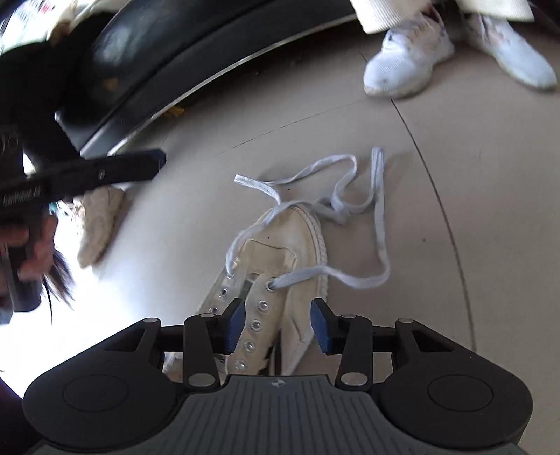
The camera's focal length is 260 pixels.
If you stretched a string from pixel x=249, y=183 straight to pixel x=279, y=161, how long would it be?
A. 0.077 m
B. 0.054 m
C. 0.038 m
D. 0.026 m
B
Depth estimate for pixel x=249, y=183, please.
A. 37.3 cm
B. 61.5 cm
A
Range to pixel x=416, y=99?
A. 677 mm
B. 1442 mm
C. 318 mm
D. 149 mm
C
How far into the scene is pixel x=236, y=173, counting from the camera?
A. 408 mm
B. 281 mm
A
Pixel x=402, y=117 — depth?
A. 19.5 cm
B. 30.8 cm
B
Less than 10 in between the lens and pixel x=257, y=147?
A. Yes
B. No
B
